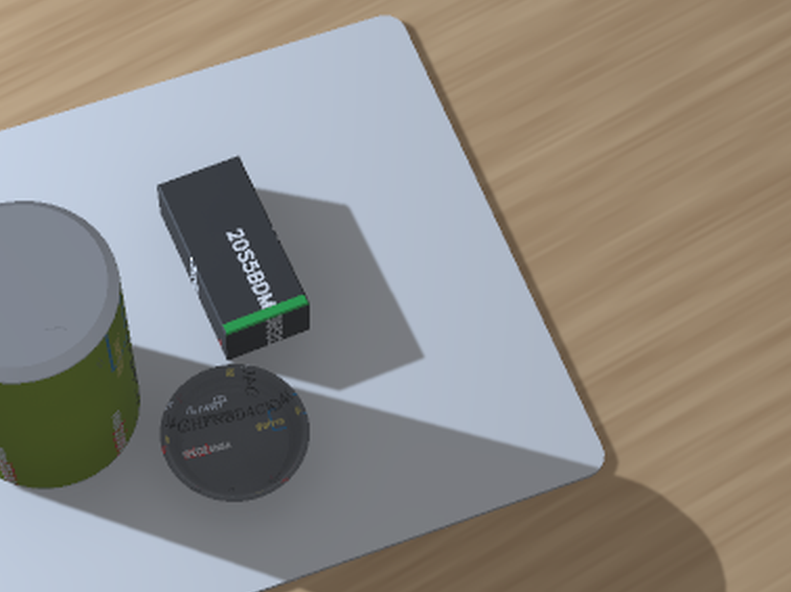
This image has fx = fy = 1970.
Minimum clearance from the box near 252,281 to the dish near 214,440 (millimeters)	8
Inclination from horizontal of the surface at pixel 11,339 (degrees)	0
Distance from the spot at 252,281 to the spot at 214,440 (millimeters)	67
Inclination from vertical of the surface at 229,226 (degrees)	90
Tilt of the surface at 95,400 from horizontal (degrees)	90
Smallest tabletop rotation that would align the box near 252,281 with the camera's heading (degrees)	29
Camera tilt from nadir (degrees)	27
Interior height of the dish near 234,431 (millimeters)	10
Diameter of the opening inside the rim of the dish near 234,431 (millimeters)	56
